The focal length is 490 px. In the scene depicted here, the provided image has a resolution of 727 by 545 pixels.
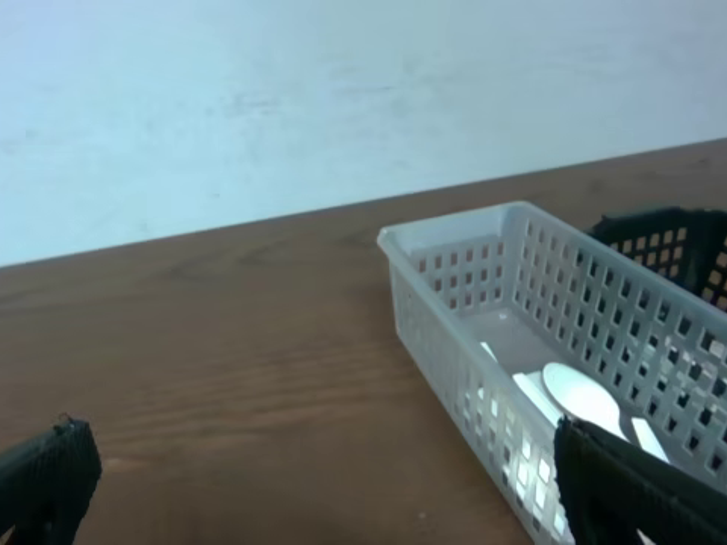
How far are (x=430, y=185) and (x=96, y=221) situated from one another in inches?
16.66

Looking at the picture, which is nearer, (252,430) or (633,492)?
(633,492)

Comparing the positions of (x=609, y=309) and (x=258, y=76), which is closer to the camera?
(x=609, y=309)

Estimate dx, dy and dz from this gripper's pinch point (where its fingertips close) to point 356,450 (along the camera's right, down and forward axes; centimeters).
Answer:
(0.5, 7.7, 21.2)

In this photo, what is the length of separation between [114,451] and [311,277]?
240 mm

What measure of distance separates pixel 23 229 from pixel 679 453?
63.8 centimetres

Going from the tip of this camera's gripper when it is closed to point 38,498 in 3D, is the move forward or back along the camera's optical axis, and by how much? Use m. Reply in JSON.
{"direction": "back", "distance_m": 0.021}

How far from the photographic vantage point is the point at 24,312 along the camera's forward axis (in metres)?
0.454

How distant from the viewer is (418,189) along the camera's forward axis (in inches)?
26.20

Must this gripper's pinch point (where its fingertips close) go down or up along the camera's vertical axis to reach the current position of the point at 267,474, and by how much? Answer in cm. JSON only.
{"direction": "down", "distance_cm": 8.8}

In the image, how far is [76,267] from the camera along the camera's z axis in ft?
1.737

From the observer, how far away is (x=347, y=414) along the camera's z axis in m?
0.332

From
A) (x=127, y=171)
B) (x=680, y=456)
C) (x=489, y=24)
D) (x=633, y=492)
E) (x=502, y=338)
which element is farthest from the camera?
(x=489, y=24)

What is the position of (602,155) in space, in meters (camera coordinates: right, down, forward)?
(0.340, -0.169, 0.737)

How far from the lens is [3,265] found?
542 millimetres

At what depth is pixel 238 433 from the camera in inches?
12.54

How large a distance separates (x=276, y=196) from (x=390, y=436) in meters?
0.375

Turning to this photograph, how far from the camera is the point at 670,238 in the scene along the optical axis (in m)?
0.408

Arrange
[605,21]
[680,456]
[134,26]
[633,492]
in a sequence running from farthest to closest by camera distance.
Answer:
[605,21] > [134,26] > [680,456] > [633,492]

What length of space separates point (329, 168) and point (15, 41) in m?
0.354

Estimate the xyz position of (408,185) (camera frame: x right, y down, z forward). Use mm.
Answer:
(57, -115, 657)

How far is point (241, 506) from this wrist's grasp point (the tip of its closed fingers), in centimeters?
21.2

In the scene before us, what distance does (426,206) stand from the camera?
627mm

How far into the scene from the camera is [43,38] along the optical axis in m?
0.461

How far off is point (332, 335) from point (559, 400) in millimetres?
174

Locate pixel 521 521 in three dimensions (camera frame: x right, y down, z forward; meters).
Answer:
(0.081, 0.128, 0.260)

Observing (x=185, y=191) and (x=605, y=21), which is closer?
(x=185, y=191)
